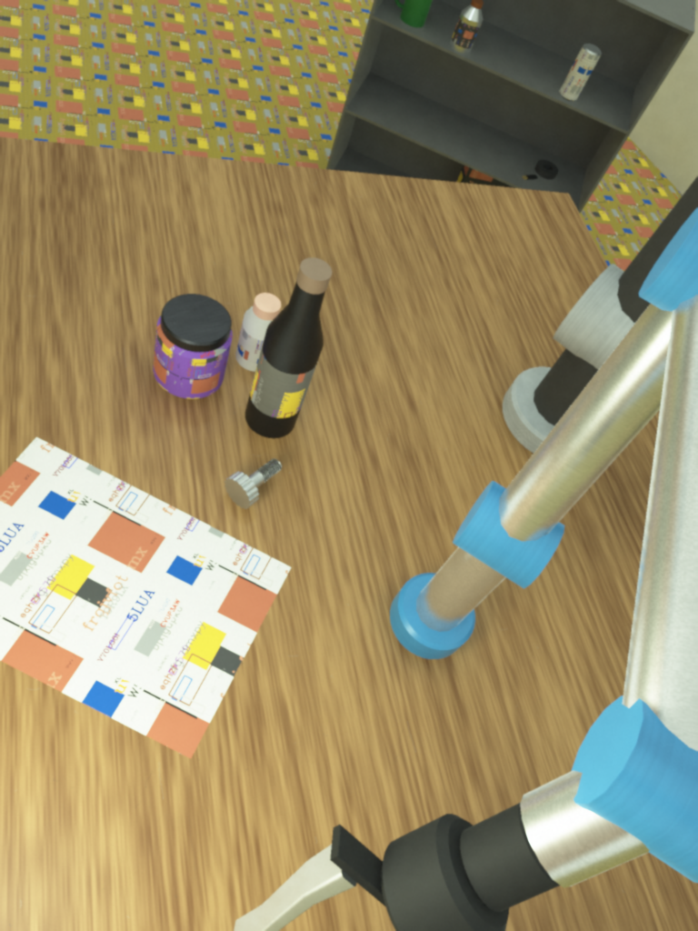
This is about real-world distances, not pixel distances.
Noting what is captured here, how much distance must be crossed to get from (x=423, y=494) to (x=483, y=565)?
24.9cm

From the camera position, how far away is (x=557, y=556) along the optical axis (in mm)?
883

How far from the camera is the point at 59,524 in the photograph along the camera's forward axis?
0.74m

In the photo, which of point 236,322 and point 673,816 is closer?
point 673,816

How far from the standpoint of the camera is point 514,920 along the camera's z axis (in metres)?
0.66

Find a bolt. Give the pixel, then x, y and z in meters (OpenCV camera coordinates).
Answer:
(248, 485), at (-0.104, 0.021, 0.780)

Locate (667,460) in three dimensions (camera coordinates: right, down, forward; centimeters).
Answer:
(17.6, -0.3, 41.7)

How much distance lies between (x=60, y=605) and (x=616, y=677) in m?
0.57

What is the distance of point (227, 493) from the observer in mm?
811

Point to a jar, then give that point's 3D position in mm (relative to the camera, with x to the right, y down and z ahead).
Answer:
(192,345), at (-164, -125, 790)

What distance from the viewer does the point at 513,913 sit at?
0.66m

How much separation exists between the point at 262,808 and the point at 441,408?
51.9 centimetres

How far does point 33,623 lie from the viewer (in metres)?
0.68

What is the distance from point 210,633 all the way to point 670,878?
49.1 centimetres

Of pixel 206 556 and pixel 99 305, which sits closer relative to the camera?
pixel 206 556

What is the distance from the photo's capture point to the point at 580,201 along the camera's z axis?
232.0 centimetres

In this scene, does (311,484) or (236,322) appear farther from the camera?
(236,322)

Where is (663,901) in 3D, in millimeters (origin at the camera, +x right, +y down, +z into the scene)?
(291, 402, 698)

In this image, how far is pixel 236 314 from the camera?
37.65 inches
